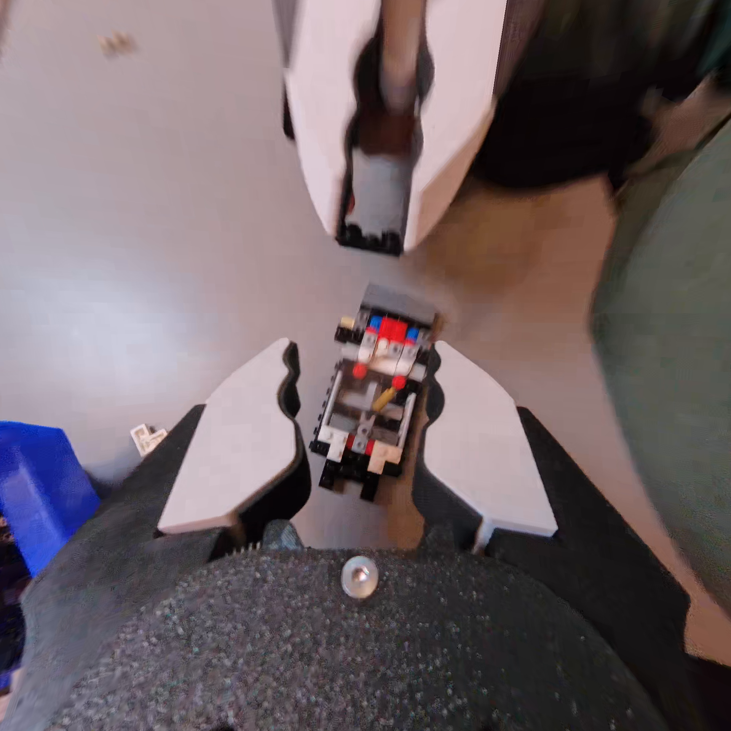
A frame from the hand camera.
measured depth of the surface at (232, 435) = 7.9 centimeters
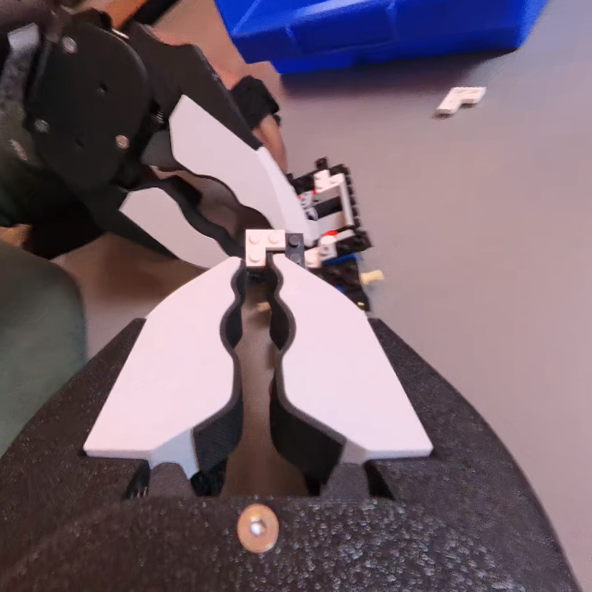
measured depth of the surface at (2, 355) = 19.6 centimeters
